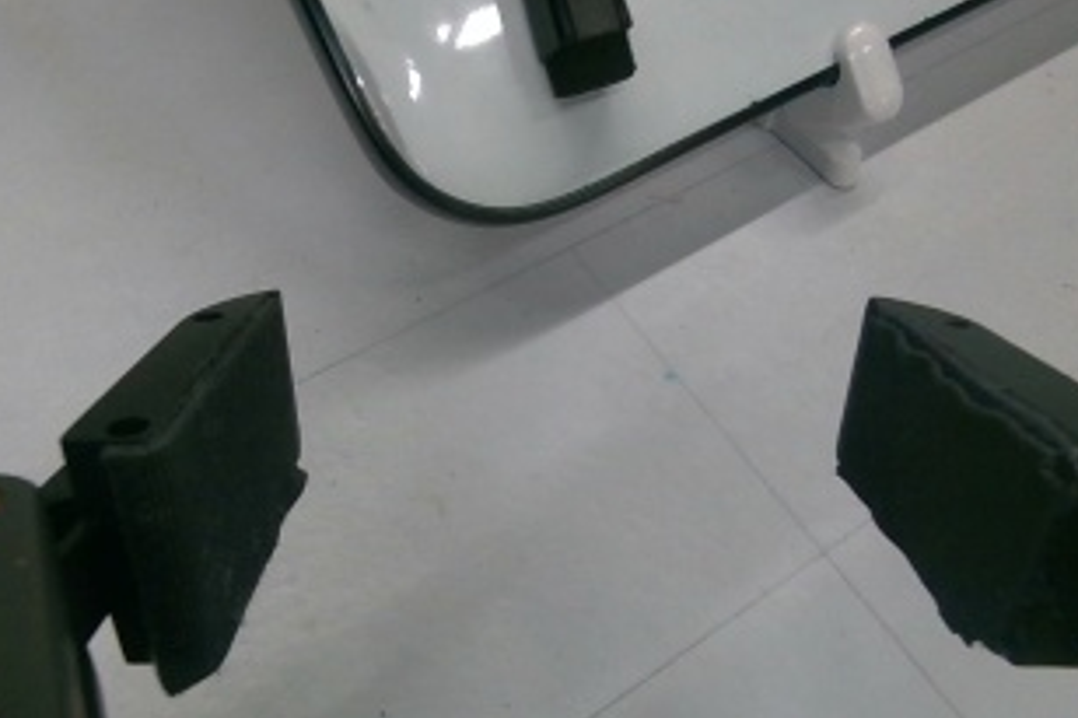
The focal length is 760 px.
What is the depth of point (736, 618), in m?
0.148
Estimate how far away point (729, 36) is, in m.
0.166
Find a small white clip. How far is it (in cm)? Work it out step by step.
Location: (817, 124)
Edge pixels: (802, 160), (894, 59)
Apparent size = sqrt((894 - 802)^2 + (160 - 59)^2) = 137 px
True size: about 3.3 cm
Distance from the camera = focal length * true size / apparent size = 760 * 3.3 / 137 = 18.3 cm
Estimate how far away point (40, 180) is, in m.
0.199
